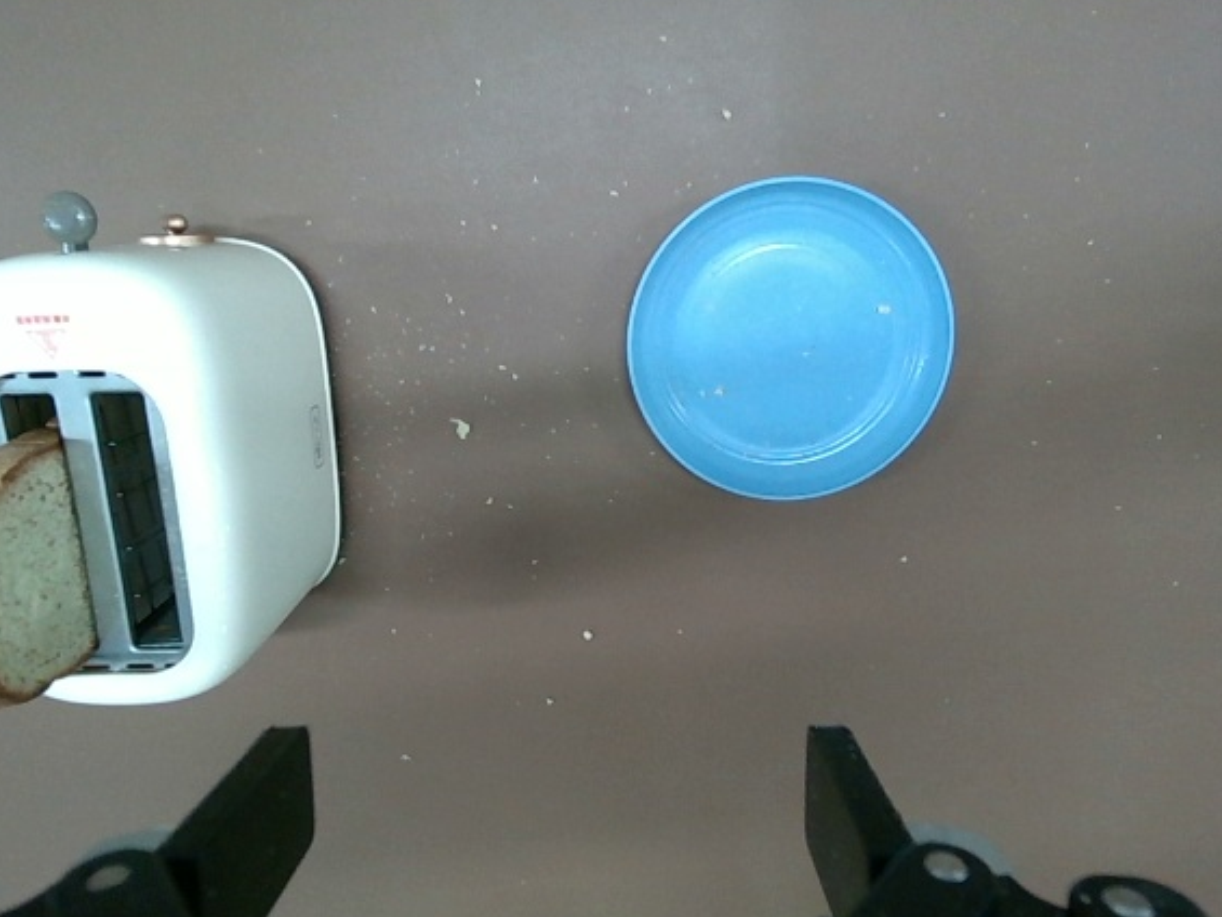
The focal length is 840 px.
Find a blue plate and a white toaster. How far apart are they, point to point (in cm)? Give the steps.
Blue plate: at (792, 310), depth ≈ 52.2 cm
White toaster: at (171, 347), depth ≈ 37.2 cm
Difference in the image plane ≈ 31.0 cm
Depth difference = 52.2 - 37.2 = 15.0 cm
Straight-line distance = √(difference in the image plane² + depth difference²) = √(31.0² + 15.0²) = 34.4 cm
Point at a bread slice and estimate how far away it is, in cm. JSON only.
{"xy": [5, 606], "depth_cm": 34.7}
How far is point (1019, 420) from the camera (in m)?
0.55
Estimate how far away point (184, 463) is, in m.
0.38
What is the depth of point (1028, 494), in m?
0.56
